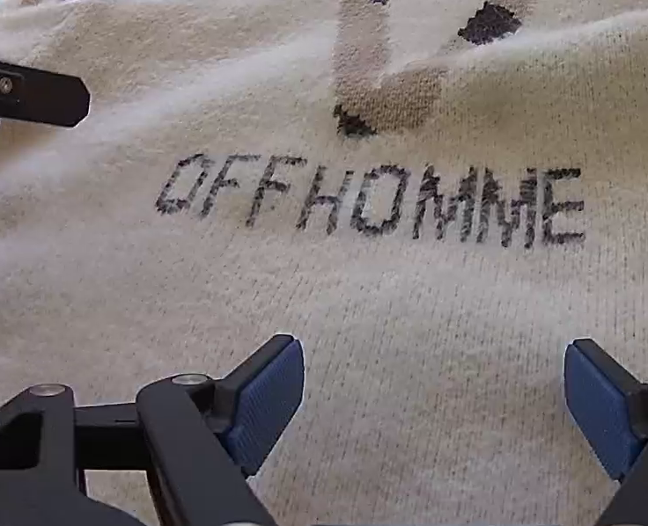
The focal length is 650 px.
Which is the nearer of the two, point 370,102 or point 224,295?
point 224,295

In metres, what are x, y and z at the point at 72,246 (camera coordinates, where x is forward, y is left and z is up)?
(0.240, 0.097, 0.004)

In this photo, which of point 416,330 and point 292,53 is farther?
point 292,53

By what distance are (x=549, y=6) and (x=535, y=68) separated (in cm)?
7.1

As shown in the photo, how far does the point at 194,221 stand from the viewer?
234 millimetres

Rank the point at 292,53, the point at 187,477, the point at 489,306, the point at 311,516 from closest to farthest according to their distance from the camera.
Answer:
1. the point at 187,477
2. the point at 311,516
3. the point at 489,306
4. the point at 292,53

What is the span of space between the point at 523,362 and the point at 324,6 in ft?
0.738

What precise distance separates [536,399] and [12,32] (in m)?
0.323

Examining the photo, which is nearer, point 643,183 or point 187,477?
point 187,477

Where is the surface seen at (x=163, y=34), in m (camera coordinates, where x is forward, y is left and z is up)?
(0.336, 0.091, 0.121)

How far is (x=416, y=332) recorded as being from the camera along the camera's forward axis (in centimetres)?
18.5

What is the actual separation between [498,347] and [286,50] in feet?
0.606

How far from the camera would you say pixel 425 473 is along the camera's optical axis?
15.9 centimetres

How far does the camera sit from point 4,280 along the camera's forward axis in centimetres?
23.7

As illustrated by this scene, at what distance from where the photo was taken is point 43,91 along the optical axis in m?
0.204

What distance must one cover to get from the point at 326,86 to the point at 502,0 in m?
0.098

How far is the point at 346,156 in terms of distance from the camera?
9.40 inches

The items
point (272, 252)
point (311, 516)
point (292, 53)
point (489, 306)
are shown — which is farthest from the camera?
point (292, 53)

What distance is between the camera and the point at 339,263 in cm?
20.8

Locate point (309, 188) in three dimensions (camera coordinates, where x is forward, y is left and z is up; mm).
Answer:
(232, 5, 26)

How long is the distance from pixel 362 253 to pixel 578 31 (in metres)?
0.124

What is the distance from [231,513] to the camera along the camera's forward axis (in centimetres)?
6.6

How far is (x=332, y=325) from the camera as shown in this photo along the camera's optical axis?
0.633ft
